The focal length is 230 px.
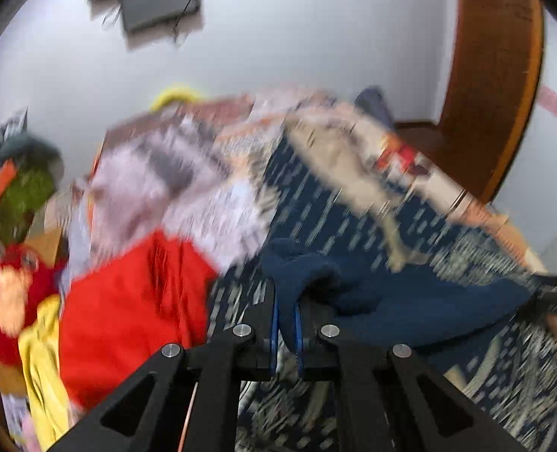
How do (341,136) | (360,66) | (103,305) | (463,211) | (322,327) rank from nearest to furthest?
1. (322,327)
2. (103,305)
3. (463,211)
4. (341,136)
5. (360,66)

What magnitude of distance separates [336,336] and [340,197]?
22.3 cm

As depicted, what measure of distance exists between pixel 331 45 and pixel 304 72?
25.3cm

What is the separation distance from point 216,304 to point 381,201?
0.25 metres

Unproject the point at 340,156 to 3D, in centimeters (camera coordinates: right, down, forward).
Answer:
(12.1, -13.8, 43.0)

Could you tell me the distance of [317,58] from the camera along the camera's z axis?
109.4cm

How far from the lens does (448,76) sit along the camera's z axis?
1.23 metres

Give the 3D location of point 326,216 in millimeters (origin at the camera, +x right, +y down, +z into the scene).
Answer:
(57, -11, 270)

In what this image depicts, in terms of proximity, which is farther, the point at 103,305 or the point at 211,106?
the point at 211,106

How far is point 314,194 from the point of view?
292 mm

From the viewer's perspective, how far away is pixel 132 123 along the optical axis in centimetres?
43.4

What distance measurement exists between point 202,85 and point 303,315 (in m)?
1.32

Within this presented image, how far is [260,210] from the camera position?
32.3 centimetres

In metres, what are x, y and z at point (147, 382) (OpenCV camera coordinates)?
(-0.042, 0.049, 0.051)

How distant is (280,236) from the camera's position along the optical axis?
0.833 feet

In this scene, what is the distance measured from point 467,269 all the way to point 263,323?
11.26 inches

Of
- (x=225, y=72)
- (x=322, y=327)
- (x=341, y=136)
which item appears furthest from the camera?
(x=225, y=72)

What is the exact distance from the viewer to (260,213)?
0.32 metres

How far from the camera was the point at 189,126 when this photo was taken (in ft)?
1.58

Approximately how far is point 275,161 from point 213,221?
13.8cm

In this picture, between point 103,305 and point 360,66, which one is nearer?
point 103,305

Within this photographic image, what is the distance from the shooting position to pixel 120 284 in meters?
0.23

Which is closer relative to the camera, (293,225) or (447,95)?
(293,225)
